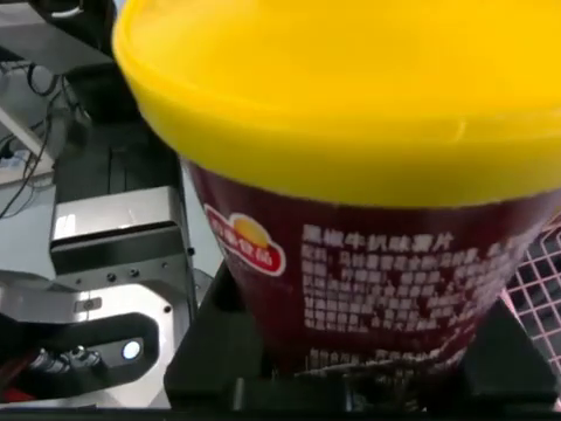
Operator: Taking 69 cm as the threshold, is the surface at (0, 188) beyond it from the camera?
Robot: yes
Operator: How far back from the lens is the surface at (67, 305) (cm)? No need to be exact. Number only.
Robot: 40
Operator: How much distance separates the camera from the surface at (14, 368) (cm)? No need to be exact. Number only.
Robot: 33
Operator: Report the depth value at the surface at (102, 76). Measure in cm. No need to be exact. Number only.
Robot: 46
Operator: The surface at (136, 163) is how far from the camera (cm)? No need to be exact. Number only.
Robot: 51
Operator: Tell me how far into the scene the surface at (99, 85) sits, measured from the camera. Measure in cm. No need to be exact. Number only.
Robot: 47
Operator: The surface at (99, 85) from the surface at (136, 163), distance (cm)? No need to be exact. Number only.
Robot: 10
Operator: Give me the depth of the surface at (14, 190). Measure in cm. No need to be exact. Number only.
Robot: 149
